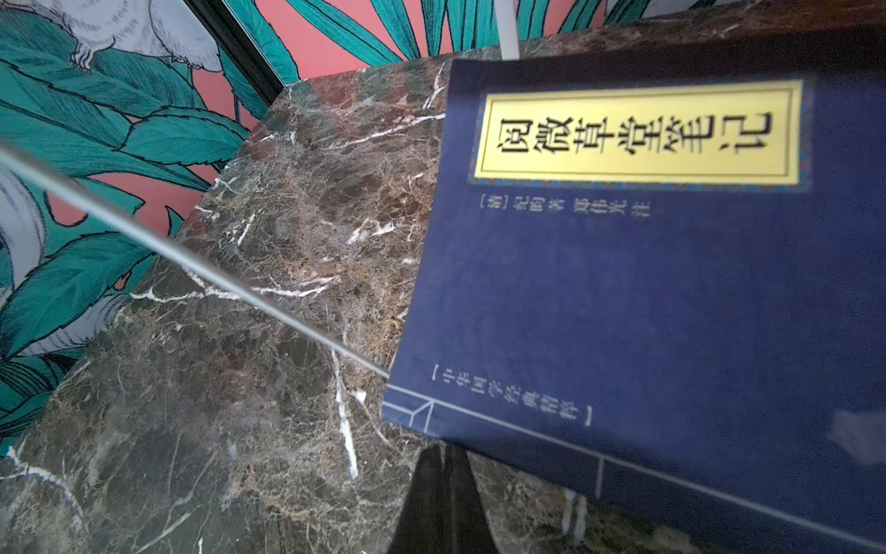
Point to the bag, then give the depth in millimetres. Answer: This photo doesn't show any bag.
Where in the image do you see a yellow label, and how far from the camera (in millimetres)? Answer: column 639, row 135, 101 mm
